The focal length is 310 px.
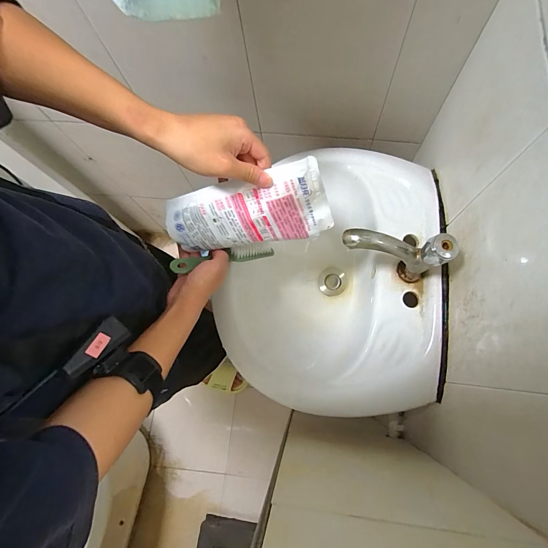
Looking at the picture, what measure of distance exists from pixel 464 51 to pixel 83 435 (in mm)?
668

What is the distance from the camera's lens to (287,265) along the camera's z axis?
63.0cm

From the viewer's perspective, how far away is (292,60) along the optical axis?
53.2 cm

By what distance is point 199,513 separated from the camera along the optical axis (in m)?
1.067

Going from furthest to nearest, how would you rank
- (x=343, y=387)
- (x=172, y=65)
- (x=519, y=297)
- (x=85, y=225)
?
1. (x=172, y=65)
2. (x=343, y=387)
3. (x=85, y=225)
4. (x=519, y=297)

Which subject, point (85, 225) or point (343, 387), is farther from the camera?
point (343, 387)

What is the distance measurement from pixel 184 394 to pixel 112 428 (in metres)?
0.977

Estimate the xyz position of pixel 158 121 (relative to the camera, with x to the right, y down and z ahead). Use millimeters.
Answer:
(-109, -145, 304)

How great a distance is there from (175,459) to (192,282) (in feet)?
3.328

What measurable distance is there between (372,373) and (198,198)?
363 millimetres

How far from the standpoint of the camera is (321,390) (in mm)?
476

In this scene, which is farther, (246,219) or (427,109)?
(427,109)

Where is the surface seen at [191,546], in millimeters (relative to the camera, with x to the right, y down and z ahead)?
(-281, 938, 1036)

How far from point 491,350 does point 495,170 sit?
0.221 metres

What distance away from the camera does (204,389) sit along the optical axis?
1190 millimetres

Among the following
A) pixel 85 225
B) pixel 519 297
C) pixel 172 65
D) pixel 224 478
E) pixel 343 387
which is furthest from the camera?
pixel 224 478

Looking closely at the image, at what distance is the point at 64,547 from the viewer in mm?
229

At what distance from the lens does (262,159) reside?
1.154 feet

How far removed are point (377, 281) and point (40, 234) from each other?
1.512ft

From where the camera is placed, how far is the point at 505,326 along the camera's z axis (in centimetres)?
32.0

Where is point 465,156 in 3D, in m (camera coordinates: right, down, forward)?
(0.294, -0.180, 0.457)

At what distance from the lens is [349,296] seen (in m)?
0.615

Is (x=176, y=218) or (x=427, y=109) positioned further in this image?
(x=427, y=109)
